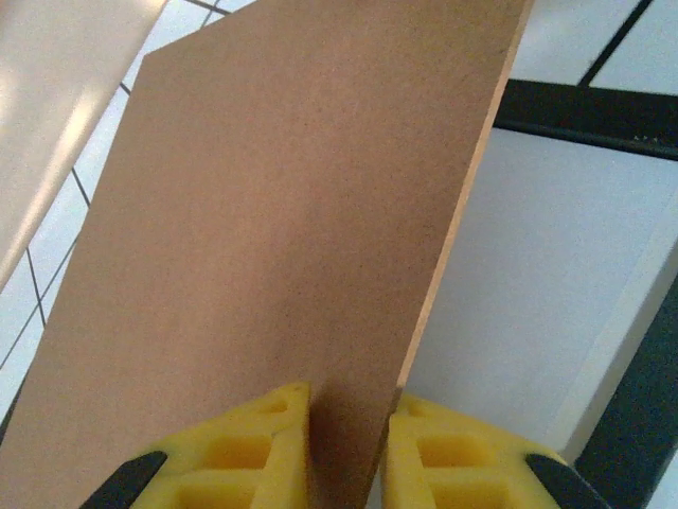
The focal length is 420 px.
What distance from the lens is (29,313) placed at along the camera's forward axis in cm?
38.5

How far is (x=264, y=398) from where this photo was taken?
0.084m

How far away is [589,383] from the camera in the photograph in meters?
0.118

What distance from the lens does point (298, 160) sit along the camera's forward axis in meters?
0.127

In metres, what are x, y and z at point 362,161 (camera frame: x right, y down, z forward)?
(0.007, -0.024, 0.106)

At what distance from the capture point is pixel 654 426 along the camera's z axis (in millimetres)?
106

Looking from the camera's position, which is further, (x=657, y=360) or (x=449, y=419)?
(x=657, y=360)

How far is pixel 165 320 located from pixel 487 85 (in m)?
0.136

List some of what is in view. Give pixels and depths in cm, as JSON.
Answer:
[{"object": "white panel", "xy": [530, 276], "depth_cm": 13.6}]

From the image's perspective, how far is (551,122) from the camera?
0.476ft

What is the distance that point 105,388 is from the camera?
18.5 centimetres

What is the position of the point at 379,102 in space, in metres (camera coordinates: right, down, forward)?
(0.011, -0.040, 0.108)

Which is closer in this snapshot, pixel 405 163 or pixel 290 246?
pixel 405 163

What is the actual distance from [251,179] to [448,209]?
80mm

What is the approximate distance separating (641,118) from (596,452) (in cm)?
10.0

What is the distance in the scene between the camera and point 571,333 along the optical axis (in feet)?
0.408

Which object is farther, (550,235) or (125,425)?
(125,425)

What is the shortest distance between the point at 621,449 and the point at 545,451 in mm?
63
